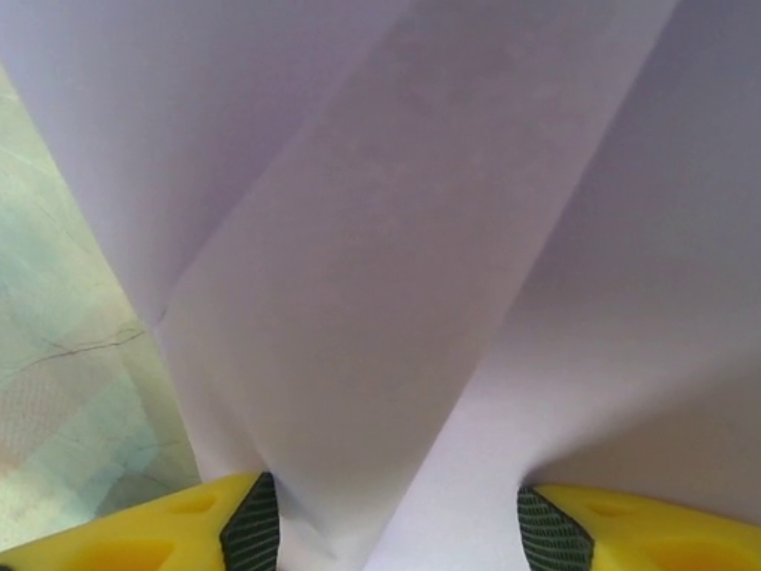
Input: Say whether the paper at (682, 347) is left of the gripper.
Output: no
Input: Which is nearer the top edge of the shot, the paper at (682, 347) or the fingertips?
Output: the paper at (682, 347)
